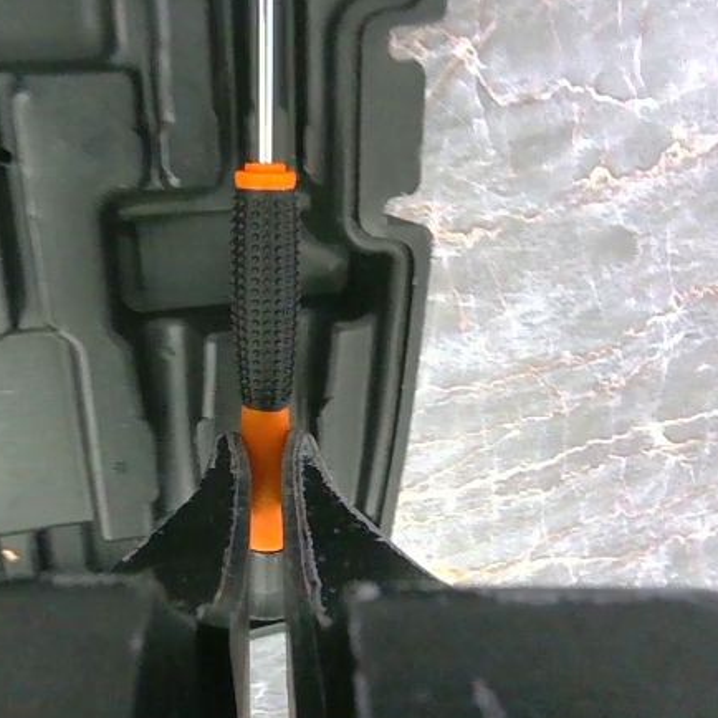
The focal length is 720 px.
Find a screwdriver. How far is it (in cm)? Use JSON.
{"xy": [263, 205], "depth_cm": 12.5}
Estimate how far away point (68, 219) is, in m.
0.143
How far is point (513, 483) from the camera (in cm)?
23.2
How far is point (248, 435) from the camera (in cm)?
13.7
